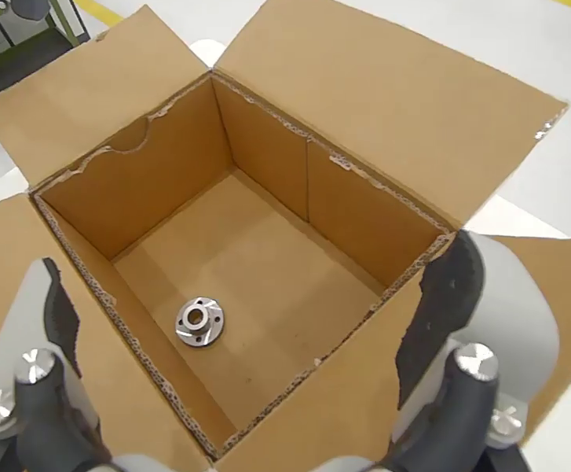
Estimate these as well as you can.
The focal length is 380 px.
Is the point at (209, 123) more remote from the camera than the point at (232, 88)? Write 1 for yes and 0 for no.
1
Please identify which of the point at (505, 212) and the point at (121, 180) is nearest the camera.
the point at (121, 180)
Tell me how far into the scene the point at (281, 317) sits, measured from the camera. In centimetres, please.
42.0 cm
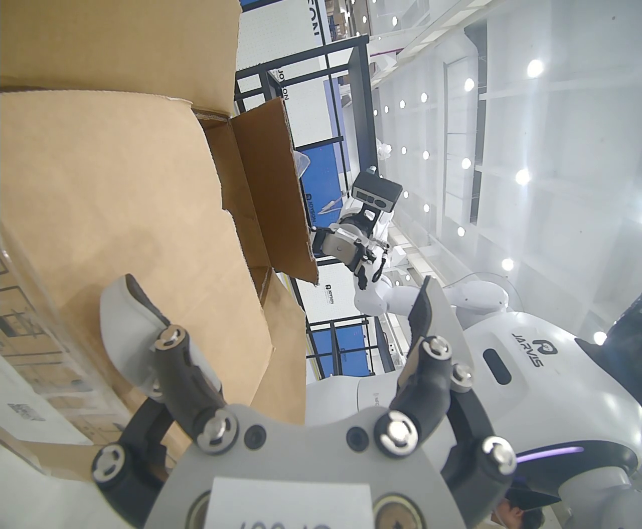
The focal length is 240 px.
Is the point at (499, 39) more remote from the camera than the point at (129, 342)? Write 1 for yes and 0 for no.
1
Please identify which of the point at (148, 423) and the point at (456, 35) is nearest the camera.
the point at (148, 423)
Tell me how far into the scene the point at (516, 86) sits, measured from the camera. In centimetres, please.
312.1 cm
